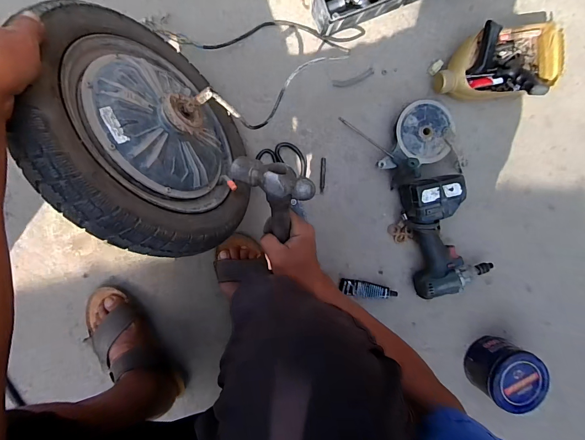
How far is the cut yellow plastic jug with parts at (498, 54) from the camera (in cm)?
65.0
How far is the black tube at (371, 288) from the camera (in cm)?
67.6
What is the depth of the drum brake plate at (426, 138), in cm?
65.6
